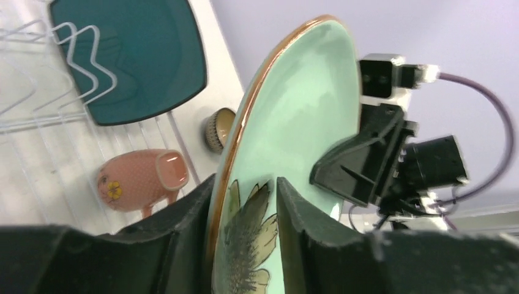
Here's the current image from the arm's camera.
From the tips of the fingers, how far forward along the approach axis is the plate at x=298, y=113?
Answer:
Roughly 1.7 inches
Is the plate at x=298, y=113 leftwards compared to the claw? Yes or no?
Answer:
No
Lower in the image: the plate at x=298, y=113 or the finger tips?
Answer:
The finger tips
